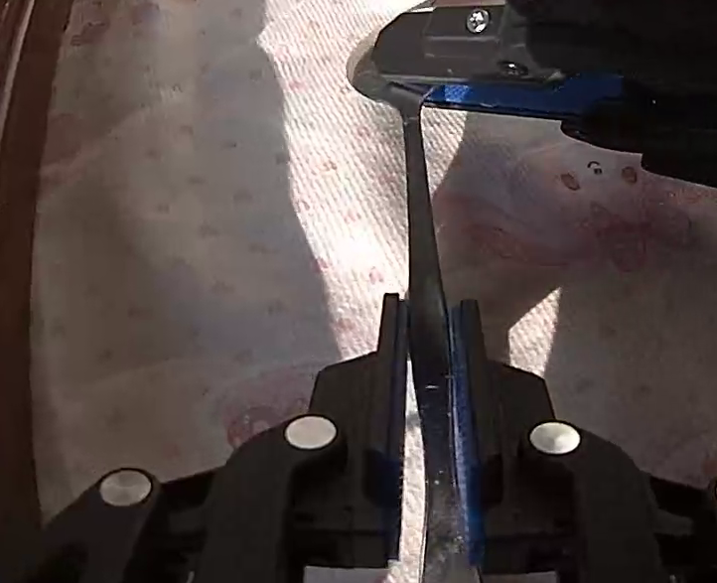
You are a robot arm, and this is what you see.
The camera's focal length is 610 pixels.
Estimate the extra distance from the camera to point <50, 80> compared with point <102, 453>. Round it.
=> approx. 4cm
What's the range from the camera to point <378, 373>? Round it.
=> approx. 10cm
I'm trying to figure out how much farther back point <315, 320> is than point <708, 73>. Any idea? Round it.
=> approx. 6cm
10cm — is point <325, 27> closer than that to the camera? (Y/N)
=> N
